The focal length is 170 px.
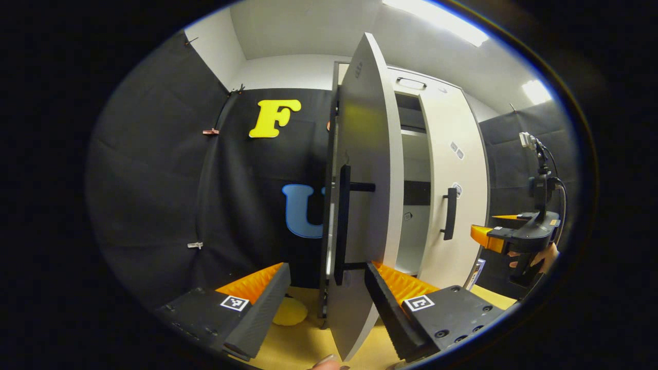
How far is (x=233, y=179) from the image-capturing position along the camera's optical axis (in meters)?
0.827

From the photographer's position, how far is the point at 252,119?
2.872ft

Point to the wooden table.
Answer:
[303, 344]

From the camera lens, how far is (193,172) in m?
0.675

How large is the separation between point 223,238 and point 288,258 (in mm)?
408

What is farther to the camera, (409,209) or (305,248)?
(305,248)

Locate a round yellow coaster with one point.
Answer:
(289, 311)

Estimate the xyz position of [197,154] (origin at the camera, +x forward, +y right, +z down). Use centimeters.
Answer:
(69.6, -73.4, -21.2)

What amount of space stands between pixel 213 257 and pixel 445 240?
1.138m

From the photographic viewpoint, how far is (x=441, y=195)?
33.2cm

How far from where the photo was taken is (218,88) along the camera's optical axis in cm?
71.1

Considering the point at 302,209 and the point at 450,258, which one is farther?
the point at 302,209

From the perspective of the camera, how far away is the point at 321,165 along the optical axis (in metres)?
0.921

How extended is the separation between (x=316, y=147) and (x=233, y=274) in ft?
3.395

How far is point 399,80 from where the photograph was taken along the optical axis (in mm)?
374

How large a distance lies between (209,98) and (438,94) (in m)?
1.165

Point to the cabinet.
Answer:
[411, 82]

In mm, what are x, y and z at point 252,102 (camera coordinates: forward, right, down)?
(887, -512, -657)

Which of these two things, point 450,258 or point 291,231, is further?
point 291,231

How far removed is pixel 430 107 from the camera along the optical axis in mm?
359
